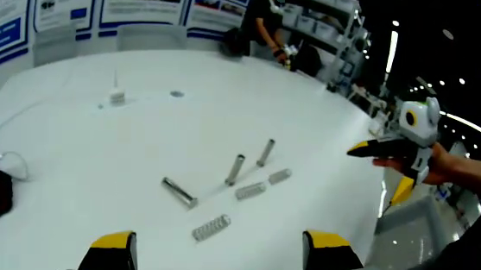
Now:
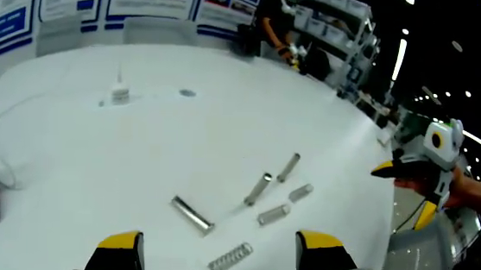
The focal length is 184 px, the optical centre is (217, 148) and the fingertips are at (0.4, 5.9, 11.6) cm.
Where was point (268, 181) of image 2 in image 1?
[241, 161]
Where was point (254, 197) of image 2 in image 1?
[233, 178]
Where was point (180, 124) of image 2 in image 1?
[172, 121]
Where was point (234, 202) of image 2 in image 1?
[217, 182]
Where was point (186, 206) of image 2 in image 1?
[174, 186]
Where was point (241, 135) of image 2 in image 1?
[225, 128]
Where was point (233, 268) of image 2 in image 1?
[214, 237]
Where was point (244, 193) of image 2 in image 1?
[225, 175]
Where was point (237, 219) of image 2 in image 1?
[218, 196]
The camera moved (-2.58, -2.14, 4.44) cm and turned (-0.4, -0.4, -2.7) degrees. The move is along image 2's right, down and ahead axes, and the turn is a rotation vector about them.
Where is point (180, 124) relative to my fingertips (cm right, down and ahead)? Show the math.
In image 1: (172, 121)
Lens distortion: small
Corrected for the turn = (172, 121) rotated by (0.4, 0.4, 2.7) degrees = (175, 118)
Shift in y = 118 - 124 = -6 px, too small to triangulate
Estimated depth: about 33.6 cm
Right of the camera = (x - centre x) * depth / focal length = (180 - 217) * 33.6 / 184 = -6.8 cm
Down from the camera = (y - centre y) * depth / focal length = (124 - 148) * 33.6 / 184 = -4.4 cm
From the fingertips = (right, down, depth) - fingertips = (-6.8, -4.4, 33.6) - (0.4, 5.9, 11.6) = (-7.2, -10.3, 22.0) cm
Between the fingers? no
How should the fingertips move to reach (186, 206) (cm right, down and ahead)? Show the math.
In image 1: (174, 186)
Lens distortion: too large to triangulate
Estimated depth: about 20.8 cm
Right of the camera: about -3.6 cm
Down from the camera: about 6.9 cm
From the fingertips = (right, down, depth) - fingertips = (-3.6, 6.9, 20.8) - (0.4, 5.9, 11.6) = (-4.0, 1.0, 9.2) cm
Between the fingers? no
